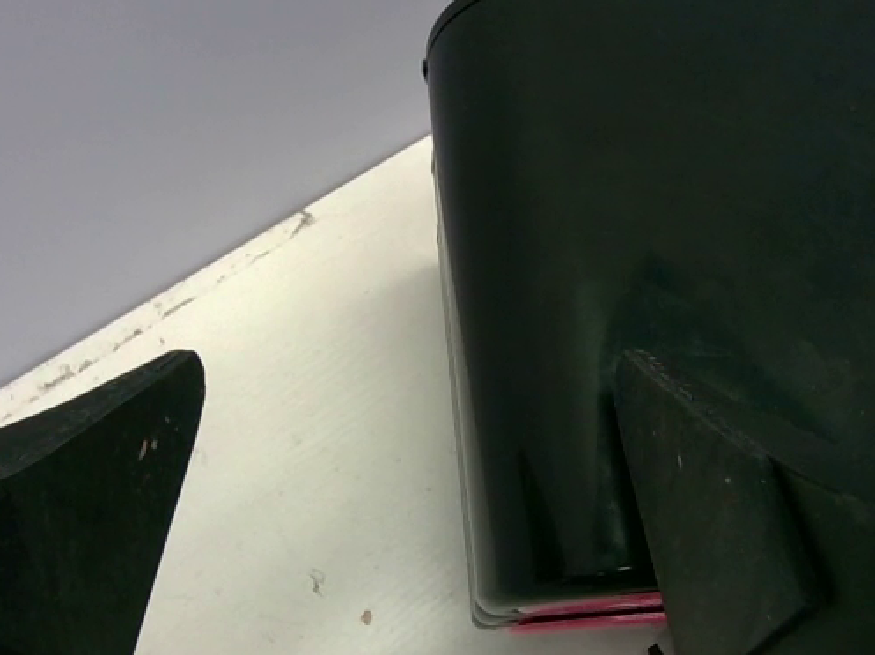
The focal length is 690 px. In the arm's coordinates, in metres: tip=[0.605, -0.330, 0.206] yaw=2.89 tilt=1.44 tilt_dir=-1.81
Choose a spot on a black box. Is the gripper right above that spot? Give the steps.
Black box: at (710, 159)
Where the gripper would land: (439, 548)
Error right in the image ≈ 0.078 m
Error up in the image ≈ 0.059 m
Image right, in the arm's axes = (cos(yaw), sin(yaw)) = (cos(2.89), sin(2.89)) = (-0.969, 0.249)
Image up, in the arm's axes = (-sin(yaw), cos(yaw)) = (-0.249, -0.969)
Move = error right × image right + error up × image up = 0.078 × (-0.969, 0.249) + 0.059 × (-0.249, -0.969) = (-0.090, -0.038) m
New position = tip + move = (0.605, -0.330) + (-0.090, -0.038) = (0.515, -0.368) m
Distance to move = √((-0.090)² + (-0.038)²) = 0.098 m
Lined up (within 0.02 m)? 0.098 ≥ 0.02, so no
